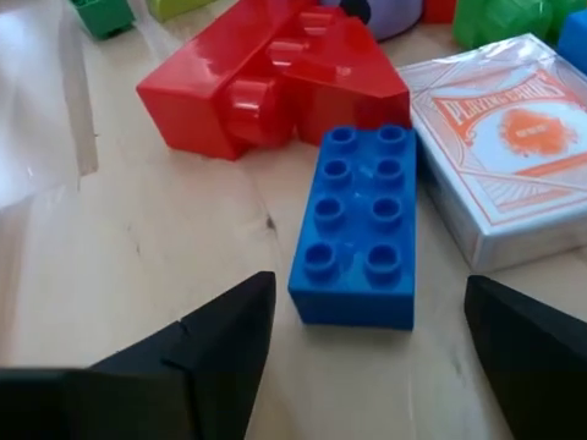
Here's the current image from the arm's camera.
Prompt: Coming at the cellophane-wrapped card pack from the side nearest the gripper: is that from the right or left in the image?
[a] right [b] left
Response: b

Prompt: If someone said the glossy blue brick located at (356, 227) is to the right of the cellophane-wrapped card pack in this photo, would they be right?
[a] yes [b] no
Response: b

Prompt: In a depth map where nearer surfaces are rendered brighter, which of the shiny red brick located at (267, 73) or the glossy blue brick located at (356, 227) would appear darker?
[a] the shiny red brick [b] the glossy blue brick
Response: a

Prompt: If you swept your eyes down from the top edge of the picture, which of the cellophane-wrapped card pack or the shiny red brick located at (267, 73) would you come to first?
[a] the cellophane-wrapped card pack [b] the shiny red brick
Response: b

Prompt: If a sensor reports each object's distance from the lens in meters, which reading would be lower, the glossy blue brick located at (356, 227) or the shiny red brick located at (267, 73)?
[a] the glossy blue brick [b] the shiny red brick
Response: a

Prompt: If the robot visits the shiny red brick located at (267, 73) first and then the glossy blue brick located at (356, 227), which way does it travel between them, left or right?
[a] left [b] right
Response: b

